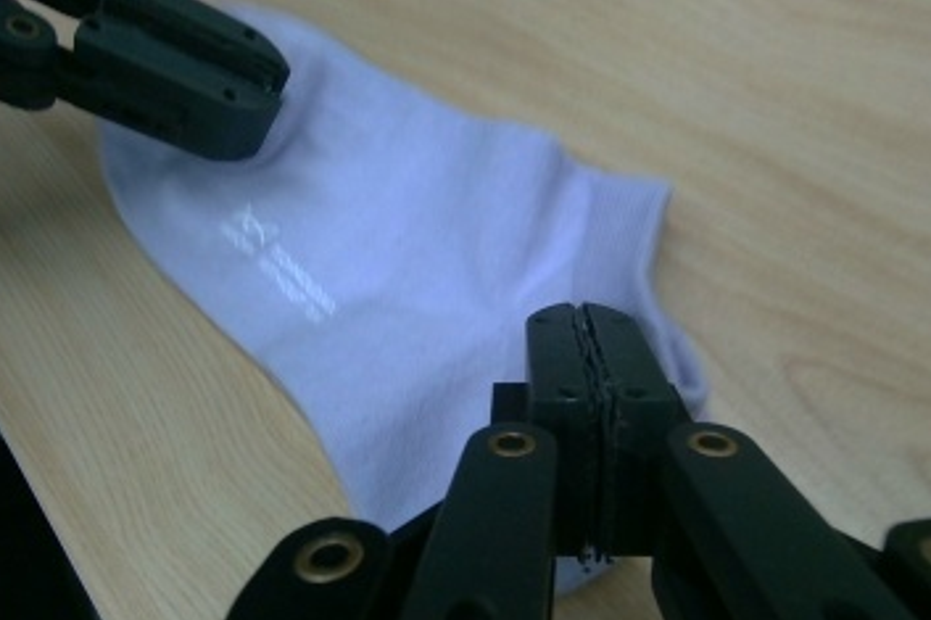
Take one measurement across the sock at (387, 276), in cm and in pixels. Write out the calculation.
Physical size ≈ 8.4 cm
Endpoints: (269, 371), (555, 143)
Apparent size = sqrt((555 - 269)^2 + (371 - 143)^2) = 366 px
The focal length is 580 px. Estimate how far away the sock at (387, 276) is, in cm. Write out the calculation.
Depth = focal length * physical size / apparent size = 580 * 8.4 / 366 = 13.3 cm
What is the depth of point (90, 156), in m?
0.181
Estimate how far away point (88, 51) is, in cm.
12.2
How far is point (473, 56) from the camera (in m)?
0.174
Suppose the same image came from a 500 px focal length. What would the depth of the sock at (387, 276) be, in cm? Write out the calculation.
Depth = focal length * physical size / apparent size = 500 * 8.4 / 366 = 11.5 cm
